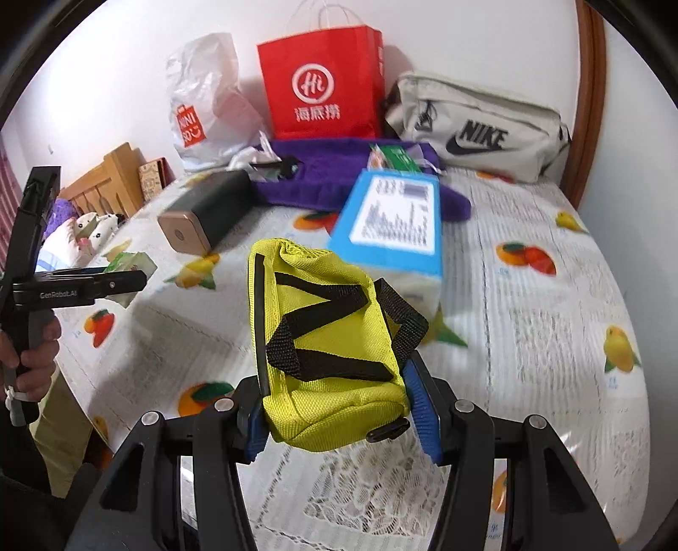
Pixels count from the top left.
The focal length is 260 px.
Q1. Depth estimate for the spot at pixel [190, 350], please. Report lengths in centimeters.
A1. 20.3 cm

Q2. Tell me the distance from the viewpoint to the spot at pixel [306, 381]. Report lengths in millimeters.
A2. 86 mm

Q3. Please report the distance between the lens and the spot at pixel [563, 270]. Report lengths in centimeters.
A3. 23.0 cm

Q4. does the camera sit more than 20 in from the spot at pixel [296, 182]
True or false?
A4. false

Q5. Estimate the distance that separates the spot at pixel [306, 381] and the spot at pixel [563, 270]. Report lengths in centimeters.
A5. 31.5 cm

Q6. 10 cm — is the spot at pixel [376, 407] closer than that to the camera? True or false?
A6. true

